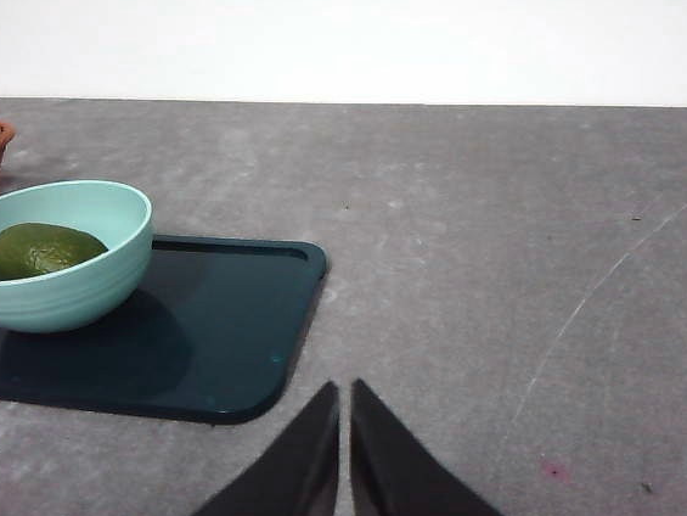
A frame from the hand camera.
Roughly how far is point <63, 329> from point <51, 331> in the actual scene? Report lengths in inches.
0.3
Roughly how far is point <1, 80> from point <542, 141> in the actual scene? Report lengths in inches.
28.4
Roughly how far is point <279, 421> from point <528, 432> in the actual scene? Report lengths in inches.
4.7
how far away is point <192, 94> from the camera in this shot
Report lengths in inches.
28.8
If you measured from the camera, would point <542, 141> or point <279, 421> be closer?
point <279, 421>
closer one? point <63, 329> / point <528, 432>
point <528, 432>
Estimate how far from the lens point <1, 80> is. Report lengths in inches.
30.2
